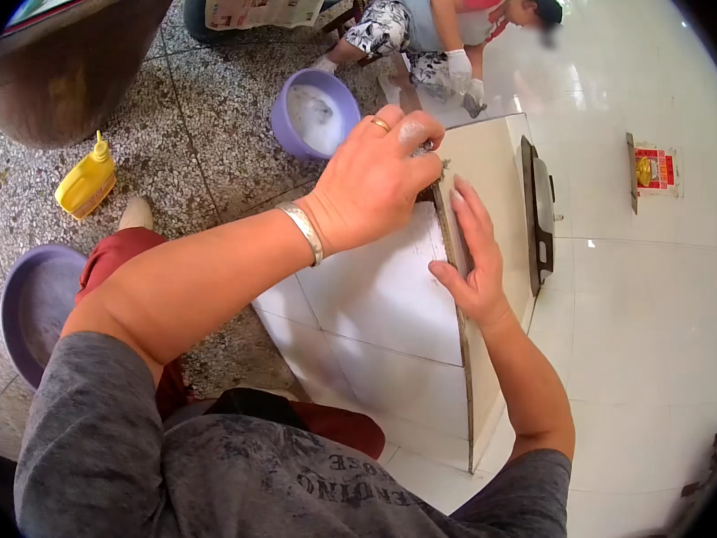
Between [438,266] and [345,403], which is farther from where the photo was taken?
[345,403]

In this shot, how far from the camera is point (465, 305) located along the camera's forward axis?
11.32 inches

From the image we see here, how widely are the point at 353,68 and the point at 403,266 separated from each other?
1224mm

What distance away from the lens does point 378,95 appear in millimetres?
1247

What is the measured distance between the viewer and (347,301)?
467 mm

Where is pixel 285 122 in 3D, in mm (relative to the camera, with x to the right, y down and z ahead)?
(-218, -441, 729)

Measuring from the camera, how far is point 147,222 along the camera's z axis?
508 mm

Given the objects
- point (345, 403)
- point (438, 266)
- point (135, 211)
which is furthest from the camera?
point (345, 403)

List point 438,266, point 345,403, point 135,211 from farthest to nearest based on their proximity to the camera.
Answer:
point 345,403, point 135,211, point 438,266

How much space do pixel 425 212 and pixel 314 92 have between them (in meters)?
0.83

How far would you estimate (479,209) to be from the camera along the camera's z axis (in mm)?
283

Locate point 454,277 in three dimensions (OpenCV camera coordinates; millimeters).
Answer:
(102, 9, 281)

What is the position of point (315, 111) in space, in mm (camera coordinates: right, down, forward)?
(-153, -569, 875)

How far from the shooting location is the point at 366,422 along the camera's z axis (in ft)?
1.85

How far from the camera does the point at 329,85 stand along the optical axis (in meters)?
0.84

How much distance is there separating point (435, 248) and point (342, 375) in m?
0.47

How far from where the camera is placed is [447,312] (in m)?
0.34

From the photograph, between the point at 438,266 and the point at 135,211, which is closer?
the point at 438,266

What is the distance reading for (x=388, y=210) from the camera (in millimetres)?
203

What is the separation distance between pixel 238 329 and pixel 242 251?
0.66m

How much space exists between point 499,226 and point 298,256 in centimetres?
59.7

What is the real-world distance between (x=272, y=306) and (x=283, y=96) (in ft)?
2.01
